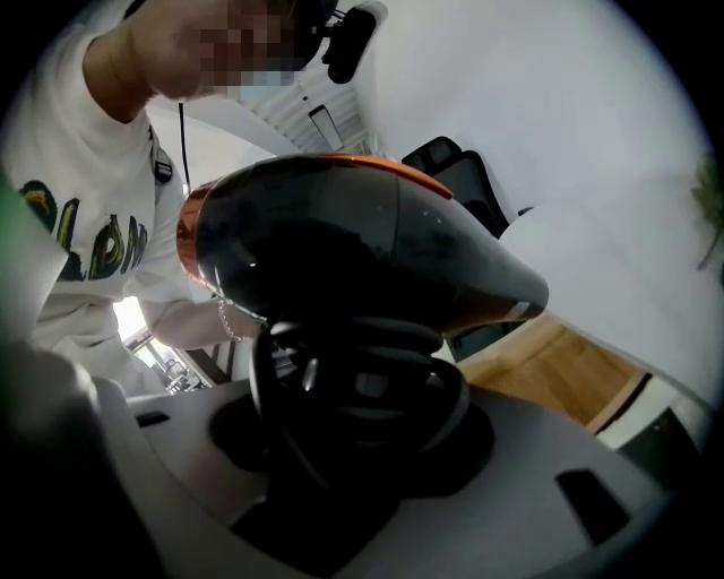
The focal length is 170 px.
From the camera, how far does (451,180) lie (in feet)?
2.482

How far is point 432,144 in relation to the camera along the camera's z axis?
0.714 metres

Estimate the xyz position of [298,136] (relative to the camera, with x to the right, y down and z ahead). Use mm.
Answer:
(-800, -1902, 1668)

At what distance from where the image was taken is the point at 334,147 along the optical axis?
199.1cm

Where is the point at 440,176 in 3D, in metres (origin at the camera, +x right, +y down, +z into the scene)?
(0.420, -0.586, 0.772)

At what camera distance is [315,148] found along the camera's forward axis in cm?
211.1

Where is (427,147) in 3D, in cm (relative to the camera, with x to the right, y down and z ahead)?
(35.0, -74.8, 73.4)

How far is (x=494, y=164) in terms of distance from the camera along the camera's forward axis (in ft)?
2.025

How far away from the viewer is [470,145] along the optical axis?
68.9 cm

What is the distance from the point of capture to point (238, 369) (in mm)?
1599

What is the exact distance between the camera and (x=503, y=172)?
0.596 meters

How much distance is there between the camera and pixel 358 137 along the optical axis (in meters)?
2.342
